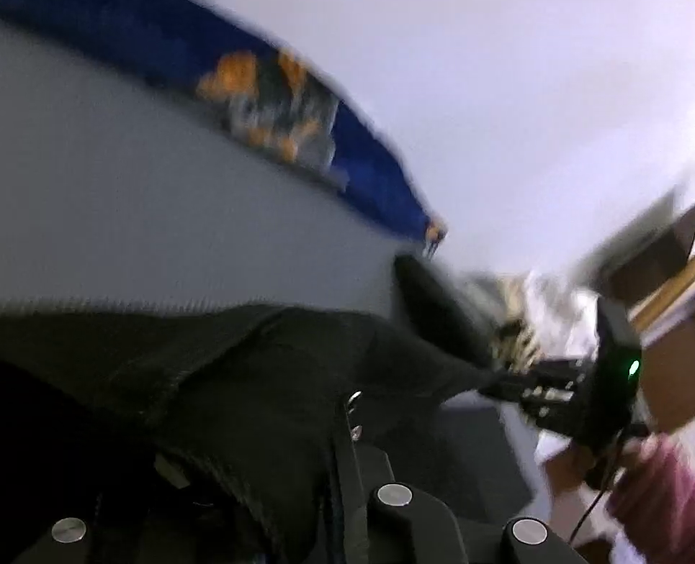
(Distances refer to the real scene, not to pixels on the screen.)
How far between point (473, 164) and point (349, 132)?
37.1cm

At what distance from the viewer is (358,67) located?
1.961 feet

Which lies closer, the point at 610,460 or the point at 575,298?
the point at 610,460

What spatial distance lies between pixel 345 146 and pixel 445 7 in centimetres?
26.6

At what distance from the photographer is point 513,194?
999mm

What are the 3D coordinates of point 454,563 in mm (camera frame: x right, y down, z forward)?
(18, 43, 57)

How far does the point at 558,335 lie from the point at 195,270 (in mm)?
1381

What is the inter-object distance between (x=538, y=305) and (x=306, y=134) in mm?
1148

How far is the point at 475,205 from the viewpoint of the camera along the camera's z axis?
3.228 feet

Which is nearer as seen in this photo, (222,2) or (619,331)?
(619,331)

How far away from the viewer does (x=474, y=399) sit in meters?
0.675

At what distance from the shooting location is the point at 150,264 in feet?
0.948

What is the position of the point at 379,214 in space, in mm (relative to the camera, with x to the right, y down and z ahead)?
(54, -111, 723)

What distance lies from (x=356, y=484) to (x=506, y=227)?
3.700 ft

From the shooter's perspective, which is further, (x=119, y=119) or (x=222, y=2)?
(x=222, y=2)

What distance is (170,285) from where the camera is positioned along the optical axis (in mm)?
294

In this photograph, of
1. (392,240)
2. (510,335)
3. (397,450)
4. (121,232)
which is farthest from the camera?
(510,335)

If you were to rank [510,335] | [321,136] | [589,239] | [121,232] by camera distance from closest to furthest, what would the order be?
[121,232]
[321,136]
[510,335]
[589,239]

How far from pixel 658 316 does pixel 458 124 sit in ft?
7.682

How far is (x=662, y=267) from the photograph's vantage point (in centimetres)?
157.8

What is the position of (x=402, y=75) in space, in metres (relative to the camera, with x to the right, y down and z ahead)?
(0.091, -0.319, 0.634)

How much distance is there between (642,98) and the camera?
2.758 feet

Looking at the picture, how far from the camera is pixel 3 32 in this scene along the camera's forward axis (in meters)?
0.267
